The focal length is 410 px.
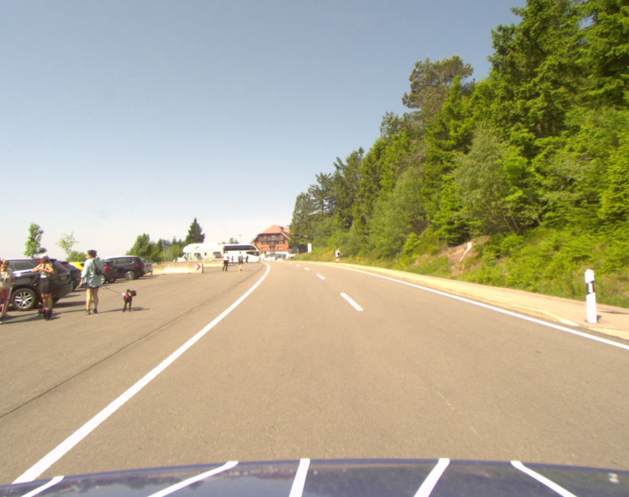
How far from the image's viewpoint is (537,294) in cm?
1405

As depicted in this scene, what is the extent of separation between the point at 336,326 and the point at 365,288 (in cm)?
851

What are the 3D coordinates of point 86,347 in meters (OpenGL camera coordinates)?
(-4.25, -1.83, -7.53)

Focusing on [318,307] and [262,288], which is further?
[262,288]

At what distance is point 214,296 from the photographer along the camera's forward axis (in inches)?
601

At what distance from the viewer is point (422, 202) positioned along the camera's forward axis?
33.7 m

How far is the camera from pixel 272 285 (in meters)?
19.1

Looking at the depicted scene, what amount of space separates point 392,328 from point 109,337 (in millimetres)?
5844

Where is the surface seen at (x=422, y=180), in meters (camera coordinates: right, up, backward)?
(9.22, 5.82, -35.41)

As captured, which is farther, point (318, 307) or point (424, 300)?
point (424, 300)

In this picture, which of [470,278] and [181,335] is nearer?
[181,335]

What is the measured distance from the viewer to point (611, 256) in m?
12.7

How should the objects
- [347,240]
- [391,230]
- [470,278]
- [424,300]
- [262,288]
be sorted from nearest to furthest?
1. [424,300]
2. [262,288]
3. [470,278]
4. [391,230]
5. [347,240]

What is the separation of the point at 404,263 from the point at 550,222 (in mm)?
12527

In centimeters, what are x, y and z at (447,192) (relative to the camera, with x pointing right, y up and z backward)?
(917, 387, -2879)

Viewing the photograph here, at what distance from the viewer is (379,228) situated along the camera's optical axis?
4141cm

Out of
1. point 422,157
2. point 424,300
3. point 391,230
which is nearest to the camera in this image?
point 424,300

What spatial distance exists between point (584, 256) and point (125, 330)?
1402 centimetres

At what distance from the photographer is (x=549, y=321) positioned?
884cm

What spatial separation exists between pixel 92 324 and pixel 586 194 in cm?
1808

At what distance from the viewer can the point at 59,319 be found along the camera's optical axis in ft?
36.7

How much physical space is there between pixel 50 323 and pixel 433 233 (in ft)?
88.4

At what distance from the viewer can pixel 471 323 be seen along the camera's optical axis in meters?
9.11
